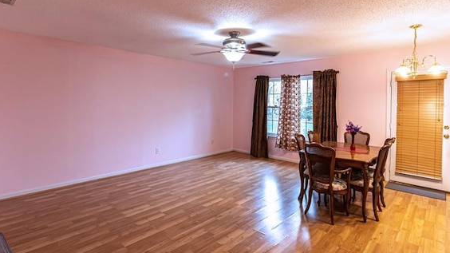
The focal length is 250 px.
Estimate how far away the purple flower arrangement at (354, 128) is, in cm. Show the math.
Edge pixels: (345, 125), (361, 131)
True span ≈ 25.9 cm
Span in the image = √((361 − 345)² + (131 − 125)²) = 17 px
Depth = focal length × true span / span in the image = 250 × 25.9 / 17 = 380.9 cm
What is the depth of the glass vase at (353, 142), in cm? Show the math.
Edge pixels: (353, 132), (352, 151)
True span ≈ 30.0 cm
Span in the image = √((353 − 352)² + (151 − 132)²) = 19 px
Depth = focal length × true span / span in the image = 250 × 30.0 / 19 = 394.7 cm
